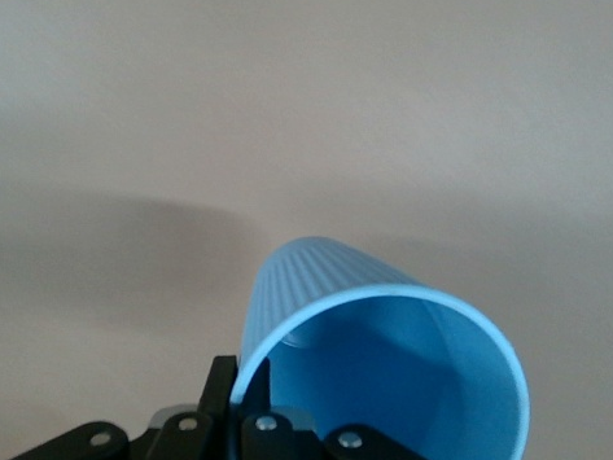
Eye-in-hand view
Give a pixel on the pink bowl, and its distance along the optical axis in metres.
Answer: pink bowl not found
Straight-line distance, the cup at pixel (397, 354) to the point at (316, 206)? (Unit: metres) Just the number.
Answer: 0.125
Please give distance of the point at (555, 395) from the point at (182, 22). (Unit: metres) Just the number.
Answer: 0.358
